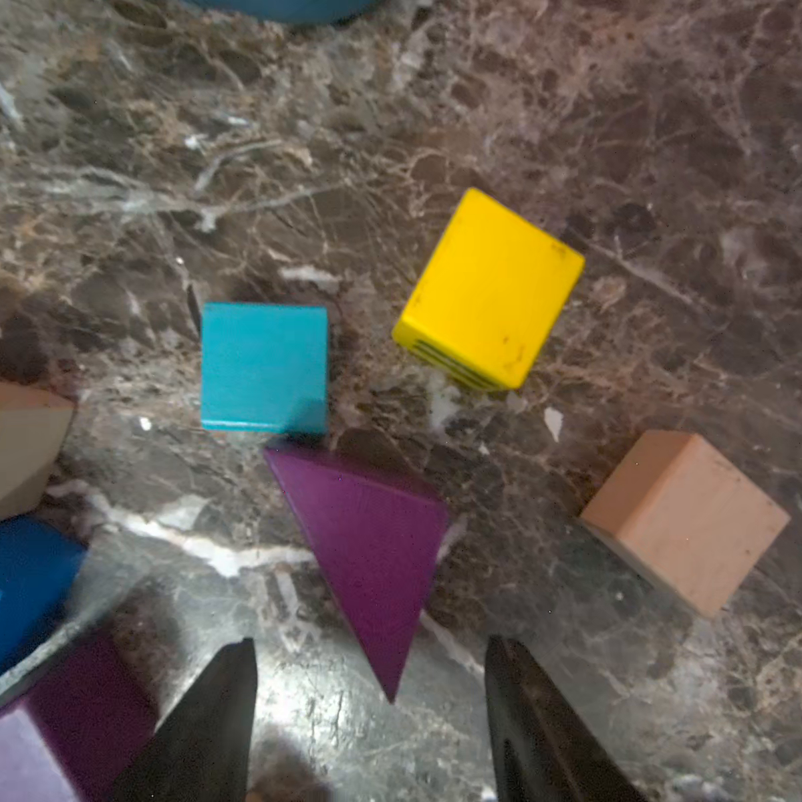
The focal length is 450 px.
so is the purple brick at (55, 744) left of the tool tip or what
Yes
so is the yellow cube at (500, 274) left of the tool tip or what
No
so is the teal cube at (264, 346) left of the tool tip or what
Yes
Tell me the up/down offset of the purple brick at (55, 744) relative to the end effector's line of sight in the wrist image. (Unit: cm)
down: 1.1
Ignoring left-right and up-down, how far ahead of the fingers along the gripper's axis is the teal cube at (264, 346) in cm?
3.9
What's the distance to the yellow cube at (500, 274) from the camera position in cm?
9.3
As viewed from the wrist camera, by how much is the yellow cube at (500, 274) above or below the gripper's line in cm?
up: 7.0
